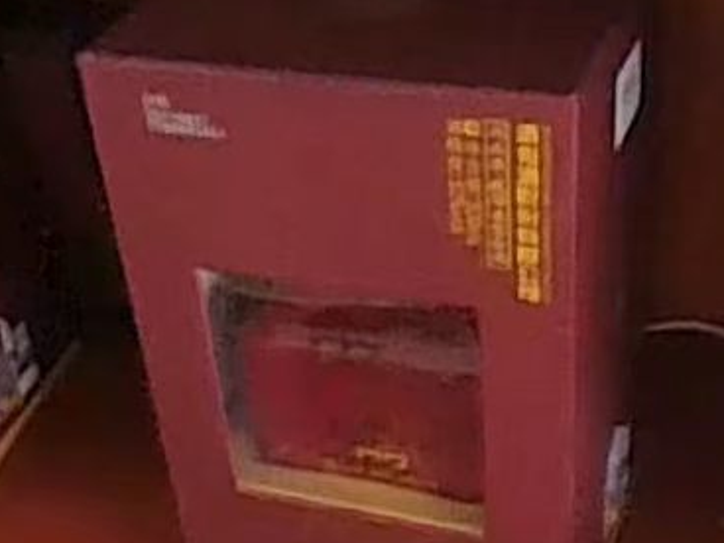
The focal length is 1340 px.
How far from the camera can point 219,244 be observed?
17.80 inches

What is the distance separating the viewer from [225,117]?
0.42 m

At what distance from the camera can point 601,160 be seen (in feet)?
1.38

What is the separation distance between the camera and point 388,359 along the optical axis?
455mm

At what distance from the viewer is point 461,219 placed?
1.336 feet

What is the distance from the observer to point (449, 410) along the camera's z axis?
1.505 ft

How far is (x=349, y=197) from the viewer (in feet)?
1.40

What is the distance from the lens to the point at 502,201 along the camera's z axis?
40.0 centimetres

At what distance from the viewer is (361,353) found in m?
0.46
